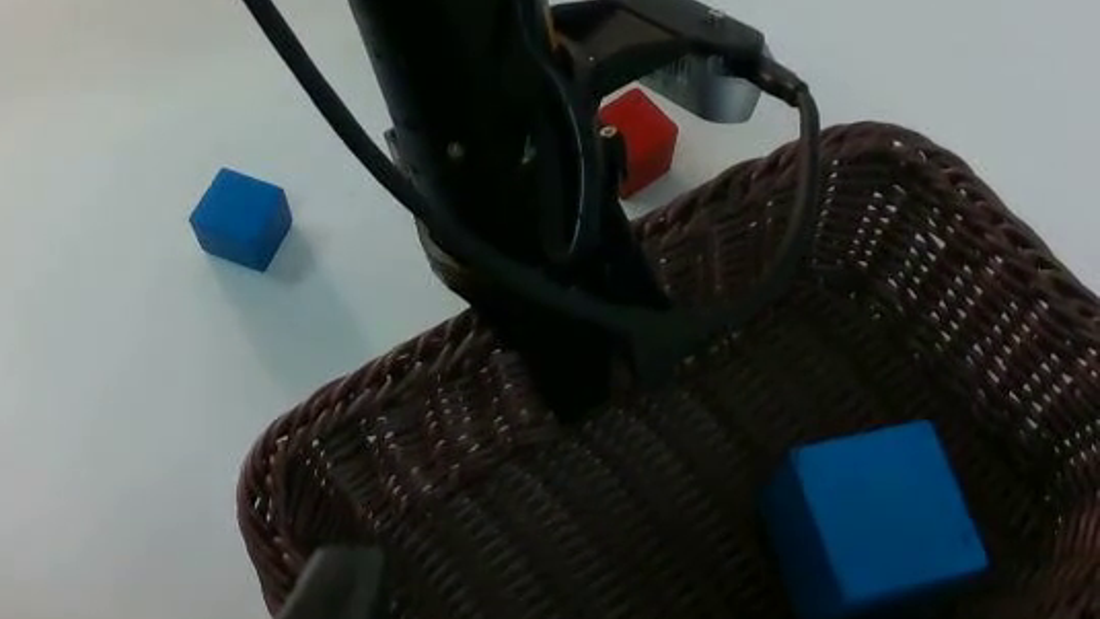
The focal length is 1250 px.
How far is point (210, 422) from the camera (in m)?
0.496
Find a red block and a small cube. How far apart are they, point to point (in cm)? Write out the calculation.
Red block: at (650, 132), depth ≈ 52.4 cm
Small cube: at (874, 531), depth ≈ 40.3 cm
Gap in the image plane ≈ 15.2 cm
Depth gap = 52.4 − 40.3 = 12.1 cm
Straight-line distance = √(gap in the image plane² + depth gap²) = √(15.2² + 12.1²) = 19.4 cm
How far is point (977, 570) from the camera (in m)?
0.400
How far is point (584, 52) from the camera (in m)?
0.380
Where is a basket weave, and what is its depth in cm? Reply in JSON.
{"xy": [591, 599], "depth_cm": 45.0}
